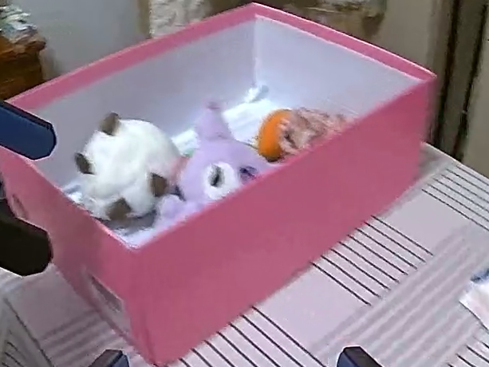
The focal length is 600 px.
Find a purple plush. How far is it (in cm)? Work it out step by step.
Pixel: (223, 163)
Edges: (158, 207), (235, 139)
Span in pixels = sqrt((235 - 158)**2 + (207 - 139)**2) = 103 px
Real span ~ 7.1 cm
Depth = focal length * real span / span in pixels = 600 * 7.1 / 103 = 41.4 cm
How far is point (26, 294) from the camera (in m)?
0.42
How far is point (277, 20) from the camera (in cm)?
53.4
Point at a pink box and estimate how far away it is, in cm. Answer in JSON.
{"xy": [170, 290], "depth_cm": 33.6}
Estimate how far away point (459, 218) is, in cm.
47.0
